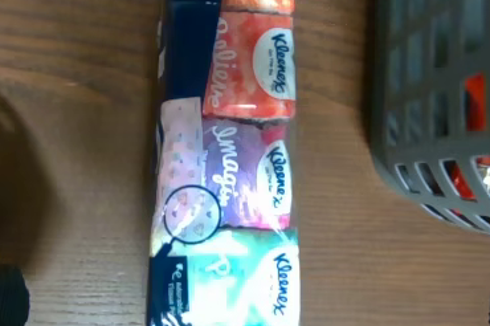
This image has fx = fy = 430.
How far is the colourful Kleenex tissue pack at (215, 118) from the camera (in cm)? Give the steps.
Physical span ≈ 6.5 cm
Endpoints: (159, 118), (292, 118)
Apparent span = 292 - 159 = 133 px
Depth = focal length · physical span / apparent span = 430 · 6.5 / 133 = 21.0 cm
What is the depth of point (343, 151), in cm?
28.0
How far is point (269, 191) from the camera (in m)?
0.205
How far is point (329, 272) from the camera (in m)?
0.268
